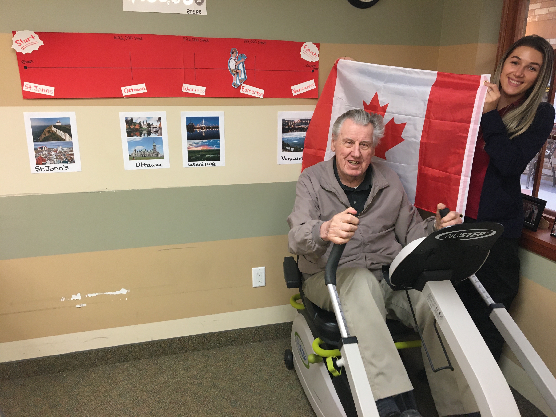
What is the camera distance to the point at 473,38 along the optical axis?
205cm

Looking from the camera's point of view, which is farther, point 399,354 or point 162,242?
point 162,242

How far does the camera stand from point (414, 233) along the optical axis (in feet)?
6.05

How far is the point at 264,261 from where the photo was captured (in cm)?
234

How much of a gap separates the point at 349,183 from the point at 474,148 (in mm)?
546

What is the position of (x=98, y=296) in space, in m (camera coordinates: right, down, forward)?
(-0.97, 0.48, 2.13)

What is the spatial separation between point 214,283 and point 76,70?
4.26ft

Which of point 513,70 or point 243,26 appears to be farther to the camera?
point 243,26

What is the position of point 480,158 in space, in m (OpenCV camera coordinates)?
(0.91, -0.22, 1.78)

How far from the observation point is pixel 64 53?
181 cm

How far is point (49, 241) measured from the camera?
2008 millimetres

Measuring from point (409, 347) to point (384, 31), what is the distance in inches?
65.6

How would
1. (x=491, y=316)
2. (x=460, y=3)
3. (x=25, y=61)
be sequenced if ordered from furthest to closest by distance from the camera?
(x=460, y=3) > (x=25, y=61) > (x=491, y=316)

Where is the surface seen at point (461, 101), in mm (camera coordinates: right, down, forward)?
(787, -456, 1689)

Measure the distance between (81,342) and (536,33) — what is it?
2.82 m

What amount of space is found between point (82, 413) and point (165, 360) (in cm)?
49

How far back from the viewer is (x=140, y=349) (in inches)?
88.8

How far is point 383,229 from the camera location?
1.80 meters

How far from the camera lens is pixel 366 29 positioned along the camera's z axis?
2.15 meters

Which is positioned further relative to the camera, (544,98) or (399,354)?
(544,98)

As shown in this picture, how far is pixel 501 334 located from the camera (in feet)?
5.30

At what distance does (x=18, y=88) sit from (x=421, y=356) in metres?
2.49

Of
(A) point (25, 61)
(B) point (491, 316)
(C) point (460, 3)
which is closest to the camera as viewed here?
(B) point (491, 316)
